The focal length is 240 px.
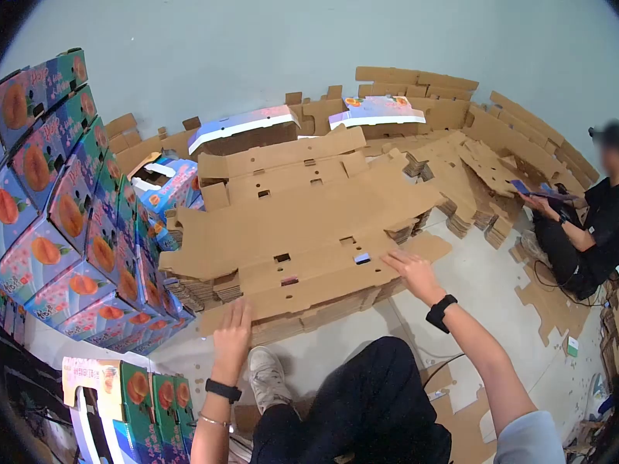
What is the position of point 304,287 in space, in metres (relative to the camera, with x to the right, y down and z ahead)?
(-0.010, 0.115, 0.489)

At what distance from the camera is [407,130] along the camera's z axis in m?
1.24

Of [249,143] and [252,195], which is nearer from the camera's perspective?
[252,195]

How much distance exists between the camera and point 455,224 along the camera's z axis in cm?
78.2

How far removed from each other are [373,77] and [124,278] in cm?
131.2

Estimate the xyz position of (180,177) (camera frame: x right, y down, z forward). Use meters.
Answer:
(-0.465, -0.190, 0.745)

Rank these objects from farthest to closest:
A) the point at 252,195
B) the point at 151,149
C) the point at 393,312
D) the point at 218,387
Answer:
the point at 151,149 > the point at 252,195 > the point at 393,312 > the point at 218,387

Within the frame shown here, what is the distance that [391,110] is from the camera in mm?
1063

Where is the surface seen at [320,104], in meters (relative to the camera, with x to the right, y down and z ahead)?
(0.050, -0.629, 1.051)

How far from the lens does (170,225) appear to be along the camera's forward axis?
63.9cm

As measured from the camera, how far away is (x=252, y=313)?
0.41 meters

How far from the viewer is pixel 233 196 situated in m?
0.73

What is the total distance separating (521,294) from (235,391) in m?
1.00

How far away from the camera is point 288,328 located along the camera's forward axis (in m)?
0.55

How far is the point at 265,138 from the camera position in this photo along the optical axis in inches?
43.11

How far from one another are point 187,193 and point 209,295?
1.228 feet

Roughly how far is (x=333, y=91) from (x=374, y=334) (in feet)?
3.52

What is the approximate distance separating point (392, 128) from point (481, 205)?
2.128 ft

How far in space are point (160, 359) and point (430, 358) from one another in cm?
82.7

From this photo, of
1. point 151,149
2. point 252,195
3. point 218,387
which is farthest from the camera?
point 151,149

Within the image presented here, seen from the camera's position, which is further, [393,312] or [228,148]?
[228,148]

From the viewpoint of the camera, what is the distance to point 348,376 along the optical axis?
0.50m
